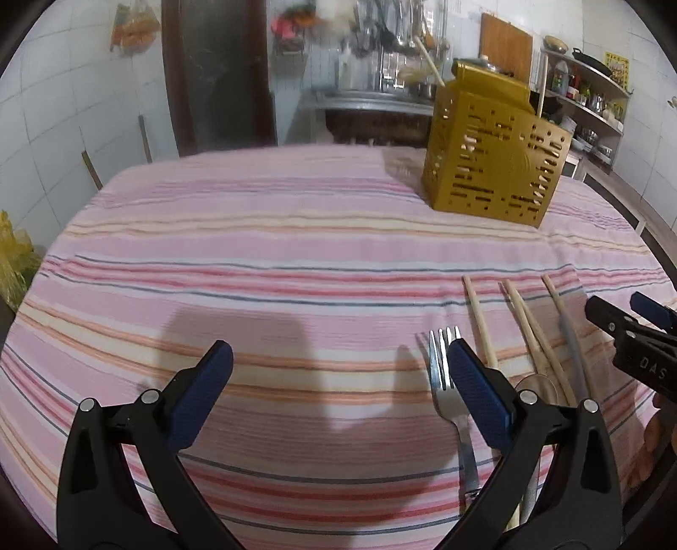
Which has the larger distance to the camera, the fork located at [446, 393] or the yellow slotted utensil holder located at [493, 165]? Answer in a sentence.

In terms of distance to the camera, between the fork located at [446, 393] and the yellow slotted utensil holder located at [493, 165] the larger belongs to the yellow slotted utensil holder.

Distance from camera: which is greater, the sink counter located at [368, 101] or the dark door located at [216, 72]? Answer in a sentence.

Of the sink counter located at [368, 101] and the dark door located at [216, 72], the one with the larger depth is the dark door.

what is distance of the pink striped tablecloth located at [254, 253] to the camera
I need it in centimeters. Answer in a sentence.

Along the camera's viewing axis, the pink striped tablecloth located at [254, 253] is 19.6 centimetres out.

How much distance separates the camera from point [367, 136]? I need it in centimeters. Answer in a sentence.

The camera sees point [367, 136] at a depth of 94.8 centimetres.

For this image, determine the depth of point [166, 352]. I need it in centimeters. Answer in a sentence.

Seen from the camera, point [166, 352] lies at a depth of 13.0 centimetres.

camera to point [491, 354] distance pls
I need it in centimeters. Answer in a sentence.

The z-distance from the camera to point [491, 354] is 13.5 centimetres.

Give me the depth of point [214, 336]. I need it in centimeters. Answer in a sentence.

The z-distance from the camera to point [214, 336] is 14.3 centimetres.

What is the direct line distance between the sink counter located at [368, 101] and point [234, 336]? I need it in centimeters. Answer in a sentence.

Between the sink counter located at [368, 101] and point [234, 336], the distance is 91.7 centimetres.

